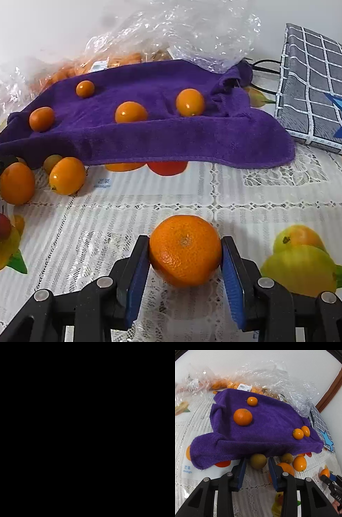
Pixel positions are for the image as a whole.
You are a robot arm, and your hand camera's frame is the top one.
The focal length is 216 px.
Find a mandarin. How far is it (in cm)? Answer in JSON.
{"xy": [184, 255], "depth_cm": 9.9}
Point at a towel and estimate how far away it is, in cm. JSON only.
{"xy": [164, 134], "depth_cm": 17.8}
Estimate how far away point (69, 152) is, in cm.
19.4
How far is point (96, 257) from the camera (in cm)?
13.6
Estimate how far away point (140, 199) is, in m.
0.168
